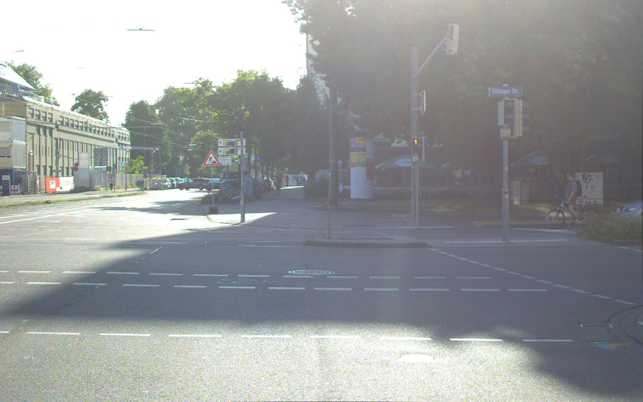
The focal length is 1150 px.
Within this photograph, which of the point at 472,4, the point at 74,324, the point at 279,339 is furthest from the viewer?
the point at 472,4

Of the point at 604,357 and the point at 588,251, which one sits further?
the point at 588,251

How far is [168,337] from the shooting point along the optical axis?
37.6ft

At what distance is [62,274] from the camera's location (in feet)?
59.3

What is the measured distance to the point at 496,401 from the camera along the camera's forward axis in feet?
27.4

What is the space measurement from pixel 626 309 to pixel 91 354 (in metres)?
7.17

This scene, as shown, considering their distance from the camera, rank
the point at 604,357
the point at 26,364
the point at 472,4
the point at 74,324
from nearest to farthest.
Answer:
1. the point at 26,364
2. the point at 604,357
3. the point at 74,324
4. the point at 472,4

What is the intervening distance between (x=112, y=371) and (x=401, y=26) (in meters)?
37.3

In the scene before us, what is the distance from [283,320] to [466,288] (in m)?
4.65

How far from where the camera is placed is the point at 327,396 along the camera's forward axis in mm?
8412

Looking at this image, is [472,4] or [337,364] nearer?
[337,364]

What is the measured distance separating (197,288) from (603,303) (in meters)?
5.59

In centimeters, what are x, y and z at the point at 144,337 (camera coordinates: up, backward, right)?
(-139, -1145, -174)

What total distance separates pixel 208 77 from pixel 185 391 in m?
71.0

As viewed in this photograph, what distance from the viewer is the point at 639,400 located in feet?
28.0

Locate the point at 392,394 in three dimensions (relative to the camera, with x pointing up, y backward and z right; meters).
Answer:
(-1.47, -8.63, 0.55)

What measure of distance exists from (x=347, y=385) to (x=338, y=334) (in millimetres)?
2835

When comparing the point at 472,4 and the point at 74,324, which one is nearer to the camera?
the point at 74,324

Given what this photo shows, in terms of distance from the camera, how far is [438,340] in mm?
11523

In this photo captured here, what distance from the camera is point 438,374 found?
375 inches

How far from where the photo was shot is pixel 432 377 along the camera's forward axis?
9.29 metres

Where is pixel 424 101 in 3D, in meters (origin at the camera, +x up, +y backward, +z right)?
(3.35, -40.65, 3.71)

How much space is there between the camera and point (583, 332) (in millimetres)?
12317
